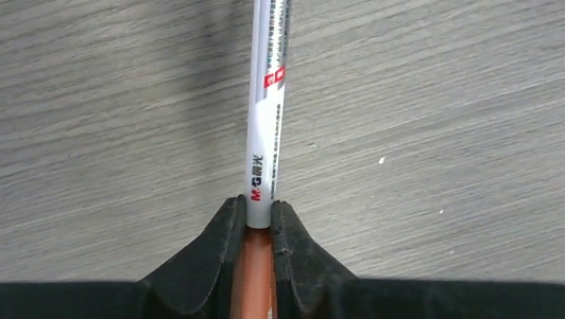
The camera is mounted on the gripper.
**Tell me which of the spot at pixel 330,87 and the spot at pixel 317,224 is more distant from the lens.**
Farther: the spot at pixel 317,224

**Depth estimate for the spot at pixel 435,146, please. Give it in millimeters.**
It's roughly 191 mm from the lens.

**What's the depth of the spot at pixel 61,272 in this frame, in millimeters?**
Maybe 195 mm.

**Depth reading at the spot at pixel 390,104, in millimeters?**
Roughly 176 mm from the viewpoint.

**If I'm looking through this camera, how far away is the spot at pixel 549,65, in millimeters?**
I'd estimate 178 mm.

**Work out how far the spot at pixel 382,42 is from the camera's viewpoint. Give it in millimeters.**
161 mm or so.

